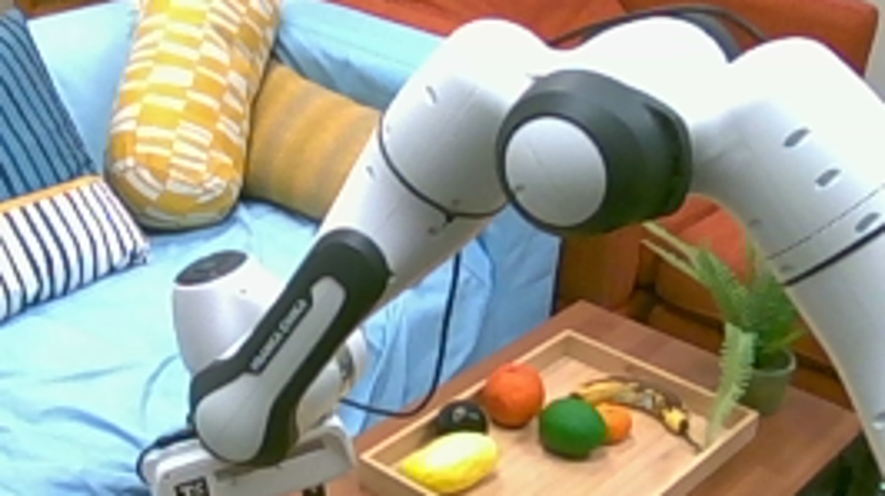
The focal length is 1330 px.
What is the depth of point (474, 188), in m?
0.932
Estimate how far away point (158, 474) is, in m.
1.237
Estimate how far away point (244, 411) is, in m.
1.062
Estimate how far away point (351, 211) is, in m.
0.972
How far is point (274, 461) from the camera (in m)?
1.094
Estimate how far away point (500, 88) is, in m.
0.882
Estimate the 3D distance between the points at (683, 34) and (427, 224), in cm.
21.7
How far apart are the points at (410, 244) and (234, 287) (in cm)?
22.6
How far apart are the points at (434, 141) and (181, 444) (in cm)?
44.2
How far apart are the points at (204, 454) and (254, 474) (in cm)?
5.6
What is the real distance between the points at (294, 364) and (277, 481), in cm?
27.4
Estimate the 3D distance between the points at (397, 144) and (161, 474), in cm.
43.3
